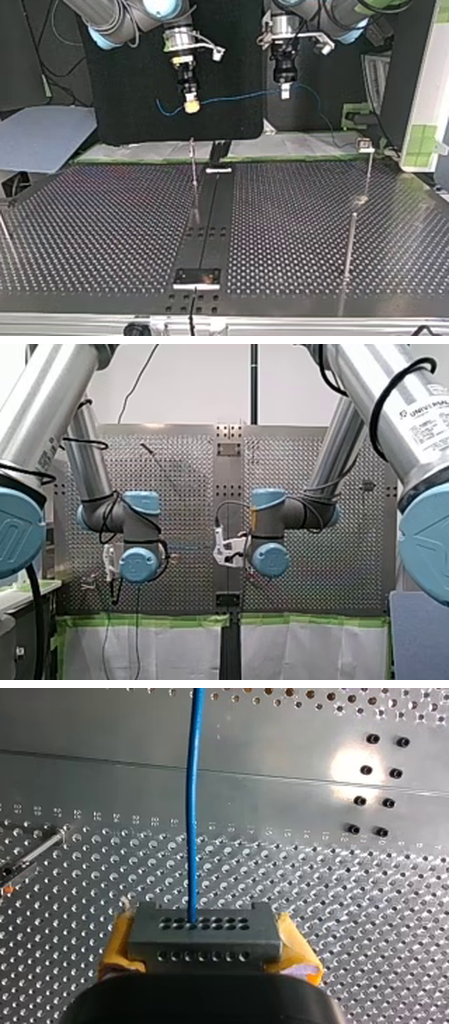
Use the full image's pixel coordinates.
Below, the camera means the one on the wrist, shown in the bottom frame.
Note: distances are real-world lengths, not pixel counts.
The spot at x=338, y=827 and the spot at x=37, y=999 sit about 39.7 centimetres from each other.
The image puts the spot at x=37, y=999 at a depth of 48.6 centimetres.
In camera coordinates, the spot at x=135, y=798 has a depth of 42.8 centimetres.
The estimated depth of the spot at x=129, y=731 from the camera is 40.9 centimetres.
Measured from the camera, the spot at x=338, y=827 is 45.1 centimetres away.
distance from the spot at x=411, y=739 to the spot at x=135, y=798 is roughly 27.9 centimetres
